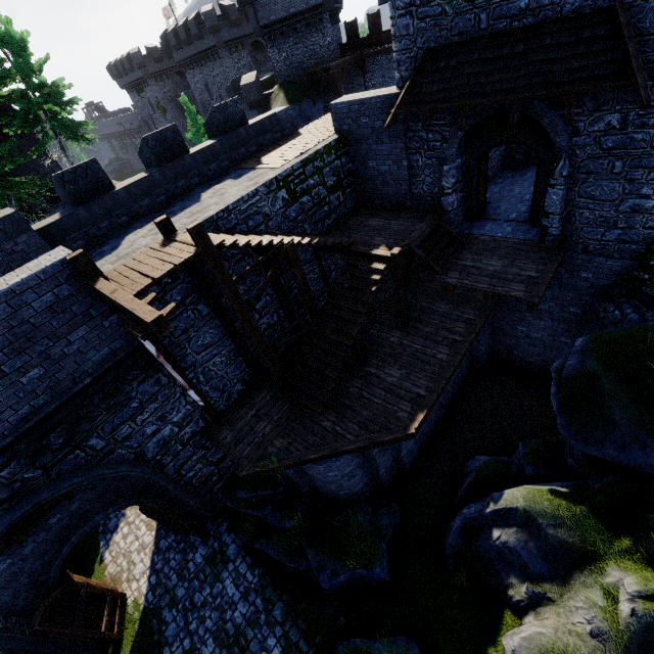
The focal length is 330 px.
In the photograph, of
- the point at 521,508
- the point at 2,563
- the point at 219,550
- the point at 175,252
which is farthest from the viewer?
the point at 219,550

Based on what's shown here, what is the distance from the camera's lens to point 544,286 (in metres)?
9.12

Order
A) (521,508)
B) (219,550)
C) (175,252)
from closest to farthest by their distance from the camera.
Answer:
(175,252)
(521,508)
(219,550)

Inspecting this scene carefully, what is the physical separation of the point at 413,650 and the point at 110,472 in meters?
9.48

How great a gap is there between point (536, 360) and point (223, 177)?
1469cm

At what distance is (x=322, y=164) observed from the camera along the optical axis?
12.1 metres

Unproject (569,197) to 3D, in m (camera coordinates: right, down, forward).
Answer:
(6.99, -3.72, 9.42)

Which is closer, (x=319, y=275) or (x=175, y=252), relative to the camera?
(x=175, y=252)

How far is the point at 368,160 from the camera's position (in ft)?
41.5

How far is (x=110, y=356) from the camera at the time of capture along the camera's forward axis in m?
8.10

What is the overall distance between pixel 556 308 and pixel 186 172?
14.3 metres

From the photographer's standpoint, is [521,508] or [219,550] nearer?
[521,508]

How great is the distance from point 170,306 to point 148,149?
326 inches

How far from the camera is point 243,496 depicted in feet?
39.0

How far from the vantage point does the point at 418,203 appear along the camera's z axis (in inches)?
497

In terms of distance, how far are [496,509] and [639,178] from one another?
367 inches

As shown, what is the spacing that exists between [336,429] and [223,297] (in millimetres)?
5535

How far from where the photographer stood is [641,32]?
22.2 ft

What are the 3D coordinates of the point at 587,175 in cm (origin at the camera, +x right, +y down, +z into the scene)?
(703, -410, 884)

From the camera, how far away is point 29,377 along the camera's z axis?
7.00 metres

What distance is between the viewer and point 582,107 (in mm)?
8039

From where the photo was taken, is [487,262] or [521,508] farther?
[487,262]

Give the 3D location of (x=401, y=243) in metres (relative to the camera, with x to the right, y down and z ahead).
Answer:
(2.52, -2.83, 11.12)
